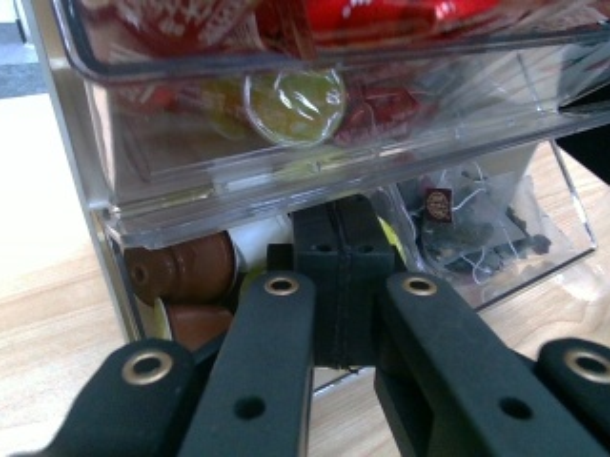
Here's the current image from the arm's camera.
Input: Which of the point at (363, 345) and the point at (31, 290) is the camera farther from?
Output: the point at (31, 290)
Input: How much distance separates the camera from the point at (317, 435)?
Output: 22.6 centimeters
Input: How far is the point at (363, 345) to the point at (25, 370)?
Output: 21.0 centimeters
Input: How far back from the lens is the point at (256, 351)?
Output: 6.1 centimeters
